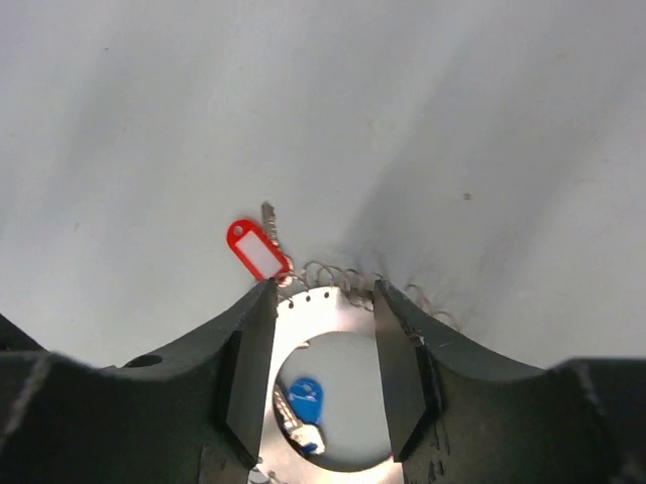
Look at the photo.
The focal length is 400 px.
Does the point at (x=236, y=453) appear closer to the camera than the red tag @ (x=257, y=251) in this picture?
yes
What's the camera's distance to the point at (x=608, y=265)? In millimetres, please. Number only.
205
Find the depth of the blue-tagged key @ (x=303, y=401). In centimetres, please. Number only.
24.3
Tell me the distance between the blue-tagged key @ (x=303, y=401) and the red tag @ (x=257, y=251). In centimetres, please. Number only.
9.7
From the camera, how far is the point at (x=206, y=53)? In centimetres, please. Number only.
24.7
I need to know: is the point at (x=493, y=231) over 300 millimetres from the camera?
no
